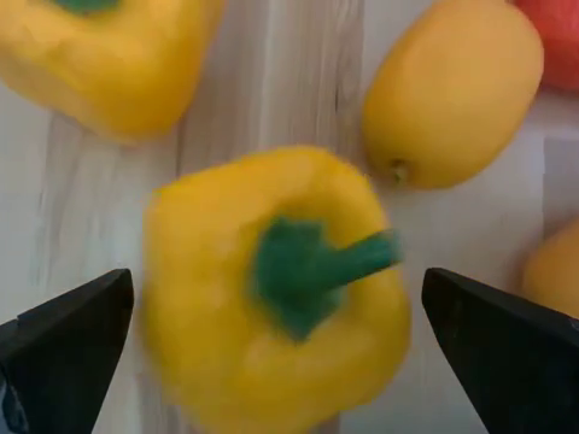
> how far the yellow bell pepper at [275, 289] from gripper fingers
0.6 inches.
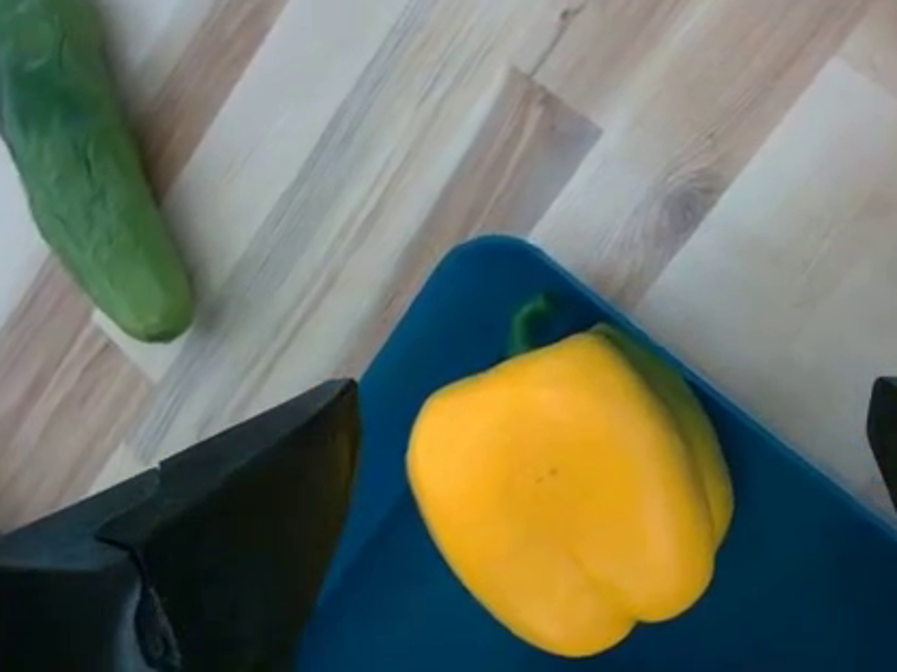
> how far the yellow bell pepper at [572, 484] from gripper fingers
2.2 inches.
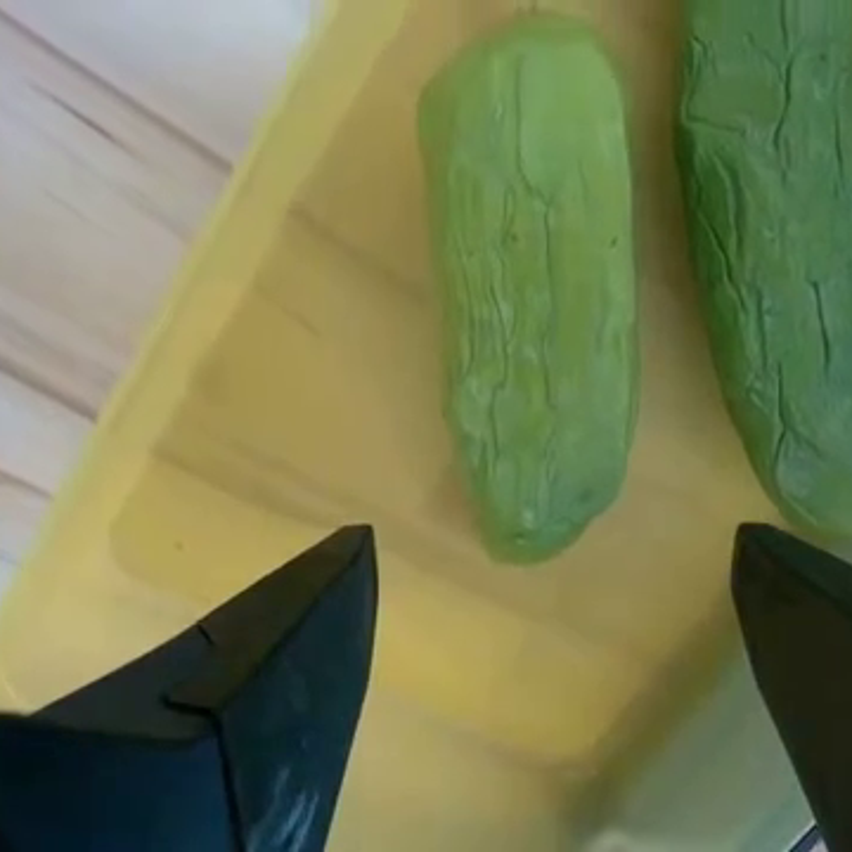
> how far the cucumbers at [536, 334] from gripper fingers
2.6 inches.
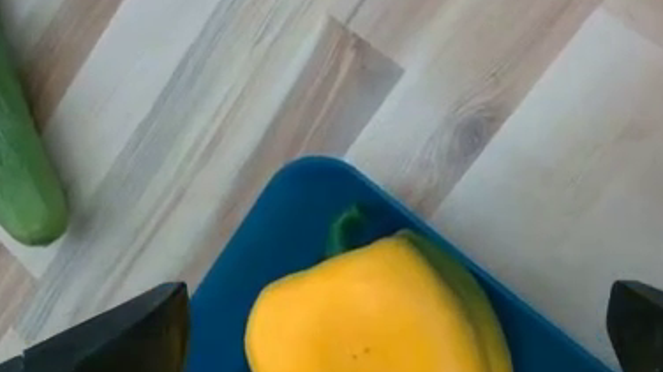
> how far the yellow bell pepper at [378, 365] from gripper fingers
2.2 inches.
